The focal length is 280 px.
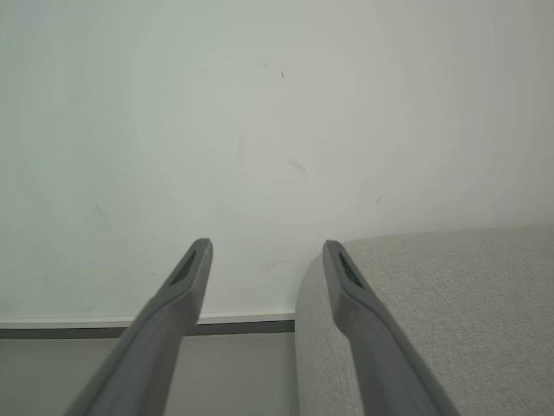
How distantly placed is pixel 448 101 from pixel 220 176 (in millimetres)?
438

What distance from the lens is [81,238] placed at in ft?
2.033

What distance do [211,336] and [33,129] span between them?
60.5 centimetres

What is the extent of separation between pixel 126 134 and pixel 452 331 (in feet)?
1.937

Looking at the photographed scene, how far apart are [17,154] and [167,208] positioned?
0.313 metres

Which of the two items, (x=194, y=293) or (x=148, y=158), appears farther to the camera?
(x=148, y=158)

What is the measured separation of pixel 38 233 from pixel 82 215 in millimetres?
125

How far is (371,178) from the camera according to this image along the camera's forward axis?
56.7 cm

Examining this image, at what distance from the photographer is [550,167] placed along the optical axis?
550 millimetres

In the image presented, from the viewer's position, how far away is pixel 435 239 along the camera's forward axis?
416 millimetres

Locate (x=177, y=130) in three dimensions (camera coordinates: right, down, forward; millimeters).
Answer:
(-187, -143, 535)

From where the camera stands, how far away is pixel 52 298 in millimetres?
684

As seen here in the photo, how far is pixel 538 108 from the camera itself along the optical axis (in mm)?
512

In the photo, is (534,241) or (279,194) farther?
(279,194)

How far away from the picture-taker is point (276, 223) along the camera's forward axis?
607mm

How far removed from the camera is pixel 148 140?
542 millimetres

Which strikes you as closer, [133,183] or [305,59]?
[305,59]

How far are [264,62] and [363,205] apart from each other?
1.070 ft

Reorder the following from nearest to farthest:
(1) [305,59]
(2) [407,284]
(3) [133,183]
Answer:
(2) [407,284], (1) [305,59], (3) [133,183]

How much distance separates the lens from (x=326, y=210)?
23.42 inches

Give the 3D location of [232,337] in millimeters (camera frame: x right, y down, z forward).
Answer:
(-117, 338, 713)

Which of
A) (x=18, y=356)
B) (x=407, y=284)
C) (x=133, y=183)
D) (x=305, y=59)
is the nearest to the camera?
(x=407, y=284)

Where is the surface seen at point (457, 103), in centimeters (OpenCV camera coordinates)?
(31.9, -18.5, 51.4)
